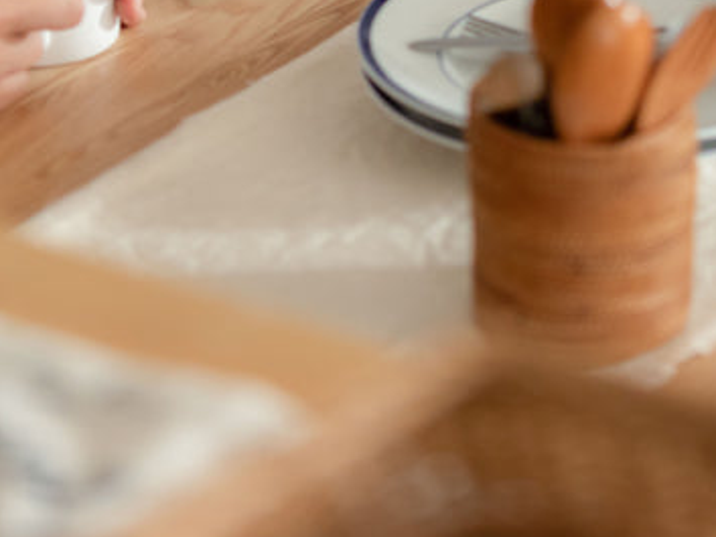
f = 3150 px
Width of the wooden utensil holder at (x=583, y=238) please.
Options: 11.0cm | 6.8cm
11.0cm
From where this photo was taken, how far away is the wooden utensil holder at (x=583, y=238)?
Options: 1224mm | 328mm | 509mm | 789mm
1224mm
